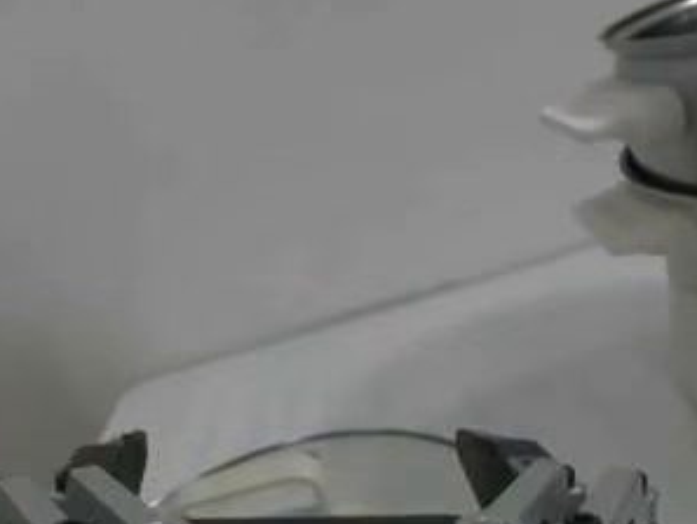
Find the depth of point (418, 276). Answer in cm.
76.1 centimeters
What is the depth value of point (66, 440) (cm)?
79.9 centimeters
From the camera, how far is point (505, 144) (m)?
0.730 meters
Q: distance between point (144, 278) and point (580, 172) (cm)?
42.5 centimeters
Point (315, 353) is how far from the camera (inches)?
27.7 inches
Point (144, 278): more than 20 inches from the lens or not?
Yes
